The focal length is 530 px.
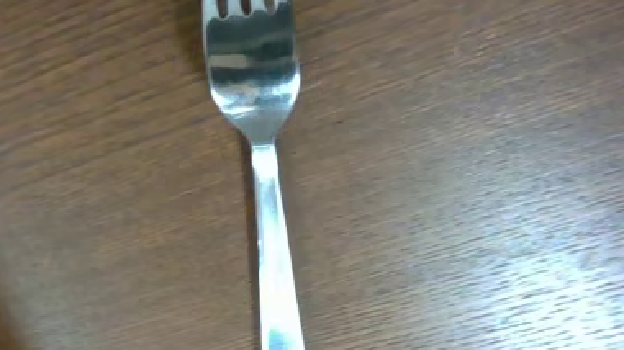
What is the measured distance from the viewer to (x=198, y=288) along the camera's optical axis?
19.4cm

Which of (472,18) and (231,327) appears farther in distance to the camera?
(231,327)

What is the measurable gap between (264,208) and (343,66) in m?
0.054

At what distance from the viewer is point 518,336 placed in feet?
0.692

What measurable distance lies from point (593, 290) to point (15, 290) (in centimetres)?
21.5

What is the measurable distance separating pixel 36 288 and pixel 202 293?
0.209 feet

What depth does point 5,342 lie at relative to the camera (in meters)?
0.197

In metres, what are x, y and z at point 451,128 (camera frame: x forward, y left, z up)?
(0.179, -0.044, 0.015)

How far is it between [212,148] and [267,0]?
51mm

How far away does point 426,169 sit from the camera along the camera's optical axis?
183 mm

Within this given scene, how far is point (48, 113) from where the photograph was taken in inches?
6.54

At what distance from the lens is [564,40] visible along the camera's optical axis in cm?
17.2

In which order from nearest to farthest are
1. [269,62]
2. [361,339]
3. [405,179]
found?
1. [269,62]
2. [405,179]
3. [361,339]

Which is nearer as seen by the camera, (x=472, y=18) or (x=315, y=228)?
(x=472, y=18)

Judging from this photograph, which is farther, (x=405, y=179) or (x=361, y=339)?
(x=361, y=339)

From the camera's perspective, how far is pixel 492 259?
198mm

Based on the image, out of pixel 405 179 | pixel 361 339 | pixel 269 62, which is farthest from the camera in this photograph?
pixel 361 339

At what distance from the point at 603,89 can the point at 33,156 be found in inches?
7.29

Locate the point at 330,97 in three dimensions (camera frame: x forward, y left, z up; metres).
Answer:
(0.172, -0.005, 0.025)

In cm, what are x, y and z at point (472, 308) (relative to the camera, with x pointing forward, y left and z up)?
(20.5, -5.9, -5.0)

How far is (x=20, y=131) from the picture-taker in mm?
167

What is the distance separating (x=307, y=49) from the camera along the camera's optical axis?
6.53 inches

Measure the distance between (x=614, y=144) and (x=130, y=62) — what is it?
158 millimetres
